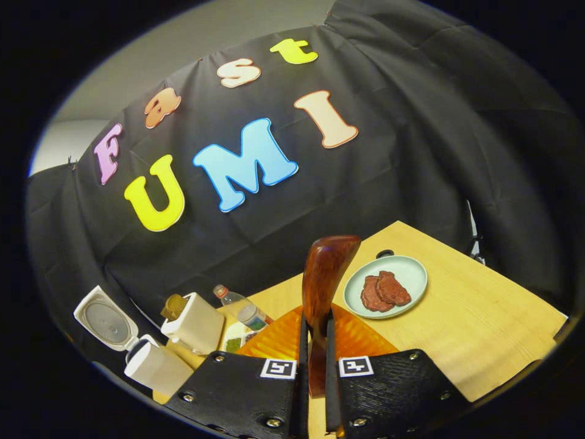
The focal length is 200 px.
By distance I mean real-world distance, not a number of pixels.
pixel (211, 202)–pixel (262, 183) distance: 23.2 cm
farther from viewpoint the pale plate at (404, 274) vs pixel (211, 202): pixel (211, 202)
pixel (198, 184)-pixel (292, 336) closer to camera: pixel (292, 336)
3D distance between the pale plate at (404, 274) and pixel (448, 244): 47.7 cm
